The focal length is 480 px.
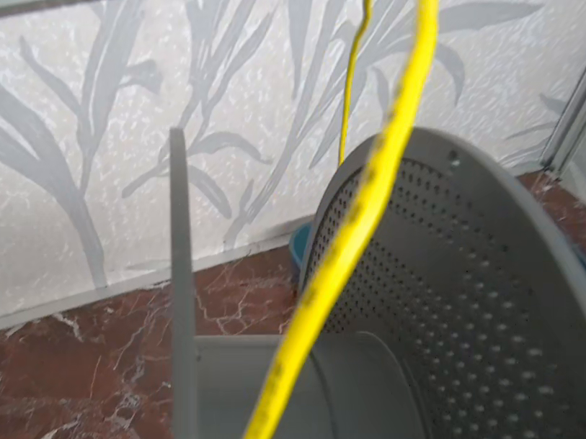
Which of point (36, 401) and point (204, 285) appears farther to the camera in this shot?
point (204, 285)

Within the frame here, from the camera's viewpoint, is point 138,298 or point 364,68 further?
point 364,68

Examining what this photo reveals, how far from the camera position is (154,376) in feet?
1.857

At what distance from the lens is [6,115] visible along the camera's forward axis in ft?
1.607

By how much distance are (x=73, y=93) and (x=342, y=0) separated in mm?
325

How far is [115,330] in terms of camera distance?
0.608m

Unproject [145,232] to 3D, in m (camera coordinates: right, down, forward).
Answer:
(-0.212, 0.018, 0.669)

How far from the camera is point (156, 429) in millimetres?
517

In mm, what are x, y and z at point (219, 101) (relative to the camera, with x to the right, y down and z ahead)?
(-95, -133, 614)

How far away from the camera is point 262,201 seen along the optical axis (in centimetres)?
74.4

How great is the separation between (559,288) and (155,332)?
1.914 ft

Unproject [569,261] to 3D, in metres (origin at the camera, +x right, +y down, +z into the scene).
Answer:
(0.044, 0.007, 0.091)

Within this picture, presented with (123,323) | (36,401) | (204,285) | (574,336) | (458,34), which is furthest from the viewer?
(458,34)

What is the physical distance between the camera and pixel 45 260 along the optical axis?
611 mm

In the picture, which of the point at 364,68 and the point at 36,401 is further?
the point at 364,68

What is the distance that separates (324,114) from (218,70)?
17.6 cm

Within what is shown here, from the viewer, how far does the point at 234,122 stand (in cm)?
64.3

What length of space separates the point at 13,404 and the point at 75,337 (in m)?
0.111

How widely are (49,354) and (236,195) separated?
1.092ft

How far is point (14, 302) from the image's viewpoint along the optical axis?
62.1cm

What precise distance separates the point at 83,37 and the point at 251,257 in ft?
1.190

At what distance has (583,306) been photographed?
0.285 feet

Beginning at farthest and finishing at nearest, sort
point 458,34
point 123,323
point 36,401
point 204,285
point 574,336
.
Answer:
point 458,34 → point 204,285 → point 123,323 → point 36,401 → point 574,336
